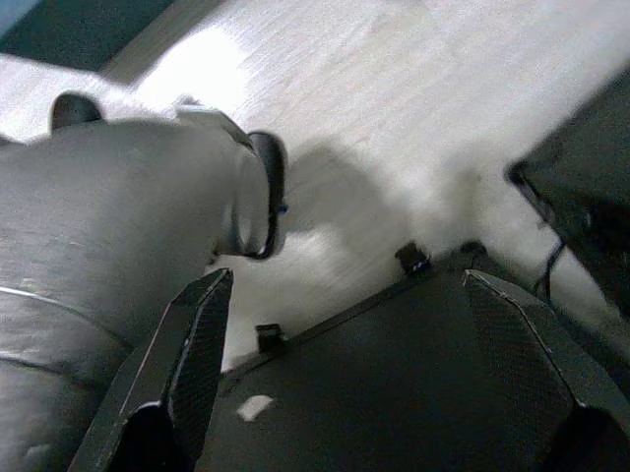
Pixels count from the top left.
(1) In terms of distance from the camera, does the spot at [25, 347] exceed the spot at [279, 19]? Reply YES or NO.
Solution: NO
(2) Tell me the distance between the spot at [25, 347] and the spot at [116, 42].
Solution: around 541 mm
(3) What's the distance from my viewpoint to the spot at [54, 297]?
Solution: around 100 mm
(4) Which is closest to the camera between the spot at [594, 366] and the spot at [559, 243]?
Solution: the spot at [594, 366]
